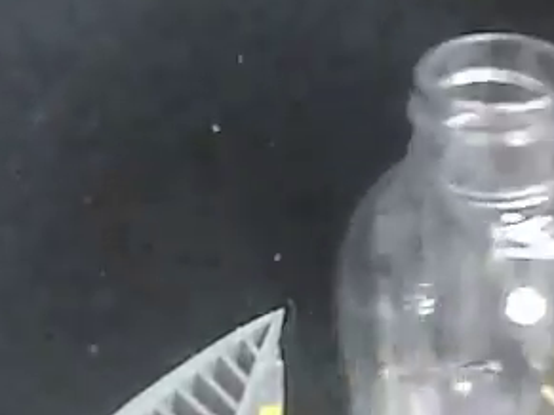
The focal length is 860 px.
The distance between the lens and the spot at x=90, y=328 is 13.7 centimetres.
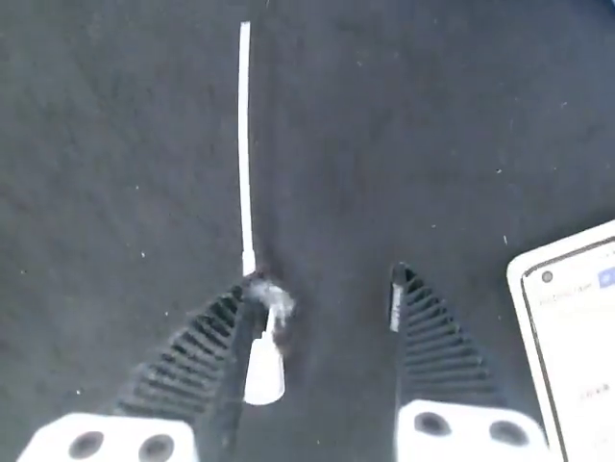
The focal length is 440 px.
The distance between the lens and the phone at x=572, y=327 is 18.6 centimetres.
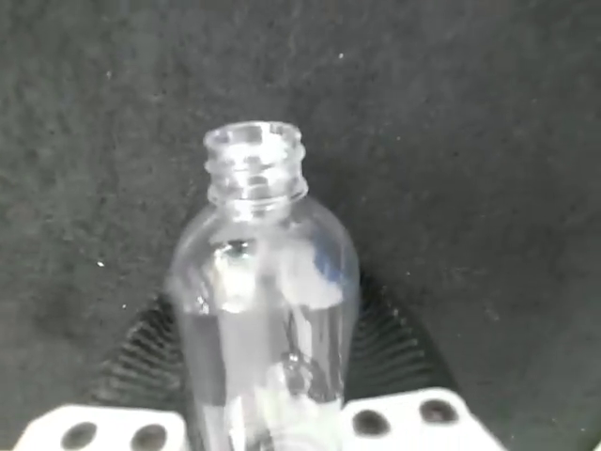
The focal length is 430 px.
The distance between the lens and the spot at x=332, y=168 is 11.1 centimetres.
